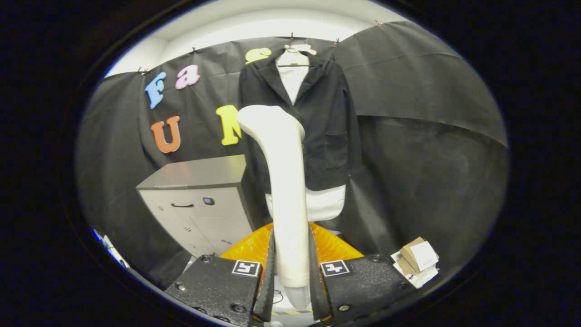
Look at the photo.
1. how far away is point (215, 119) from the camera in this shot
Use millimeters. Tell me briefly.
The z-distance from the camera to point (215, 119) is 864 millimeters.
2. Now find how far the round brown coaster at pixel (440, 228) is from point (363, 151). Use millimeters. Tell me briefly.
I can't spot any round brown coaster.
3. Which one is more distant from the lens: point (308, 202) or point (382, 201)? Tell me briefly.
For point (308, 202) versus point (382, 201), the deeper object is point (382, 201).
4. Do you have the black jacket in sight?
yes
